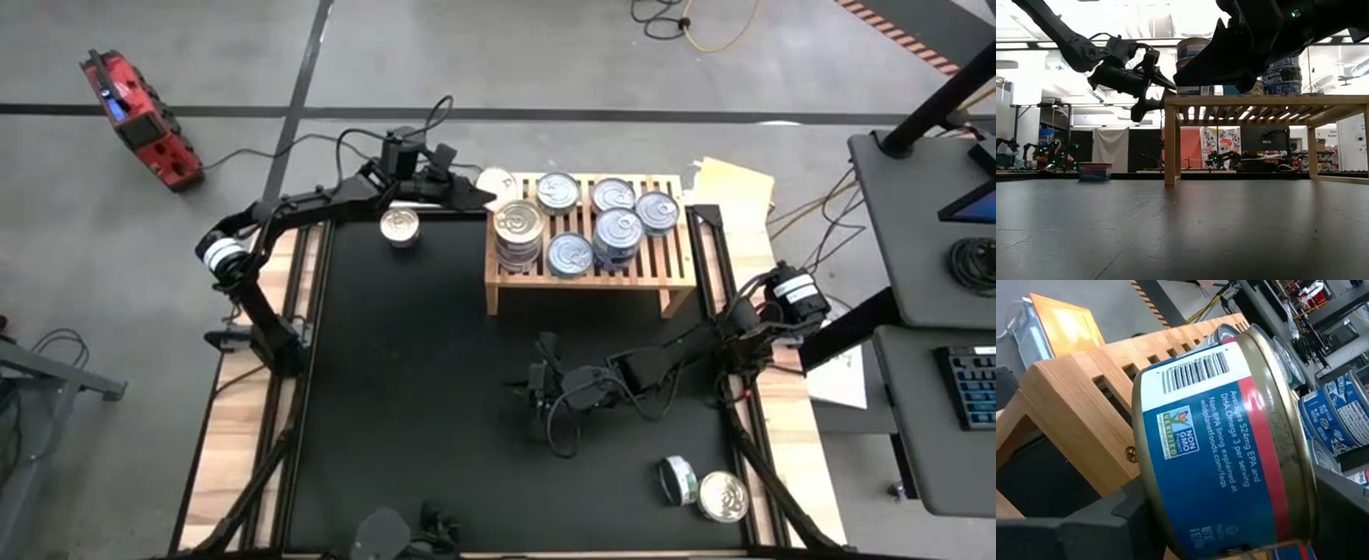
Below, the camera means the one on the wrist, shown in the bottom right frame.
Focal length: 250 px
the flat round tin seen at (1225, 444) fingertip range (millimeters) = 40
